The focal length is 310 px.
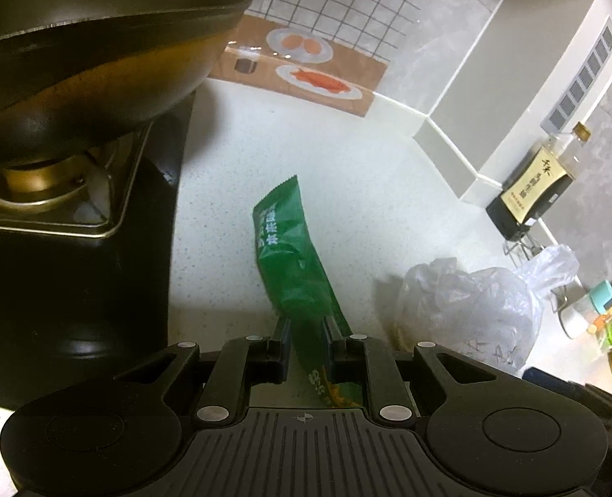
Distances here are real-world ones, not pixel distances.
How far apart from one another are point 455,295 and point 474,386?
0.147 meters

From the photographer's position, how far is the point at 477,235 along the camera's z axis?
446 mm

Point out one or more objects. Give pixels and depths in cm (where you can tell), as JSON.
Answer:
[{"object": "black wok", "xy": [86, 53], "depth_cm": 8.0}, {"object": "bag", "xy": [468, 306]}, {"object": "green snack wrapper", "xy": [287, 244]}, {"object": "gas stove", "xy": [54, 206], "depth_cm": 18.4}]

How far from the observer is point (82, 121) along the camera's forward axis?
0.109 metres

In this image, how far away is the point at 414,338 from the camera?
20.9 cm

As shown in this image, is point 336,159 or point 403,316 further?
point 336,159

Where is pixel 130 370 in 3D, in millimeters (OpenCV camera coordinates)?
(-48, 34, 71)

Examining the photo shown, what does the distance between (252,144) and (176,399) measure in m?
0.332

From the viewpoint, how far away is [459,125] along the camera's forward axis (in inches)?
20.42

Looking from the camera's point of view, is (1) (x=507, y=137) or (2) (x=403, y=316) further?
(1) (x=507, y=137)

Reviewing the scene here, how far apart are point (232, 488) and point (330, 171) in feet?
1.218

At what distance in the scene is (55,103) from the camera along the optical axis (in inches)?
3.48

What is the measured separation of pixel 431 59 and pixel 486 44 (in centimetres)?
12.6

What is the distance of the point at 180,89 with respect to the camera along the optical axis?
151 mm

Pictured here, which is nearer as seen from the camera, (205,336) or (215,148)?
(205,336)

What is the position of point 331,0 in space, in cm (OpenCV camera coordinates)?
(4.2, -39.8, 38.0)

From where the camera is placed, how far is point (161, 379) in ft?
0.225

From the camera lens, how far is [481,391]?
62 millimetres
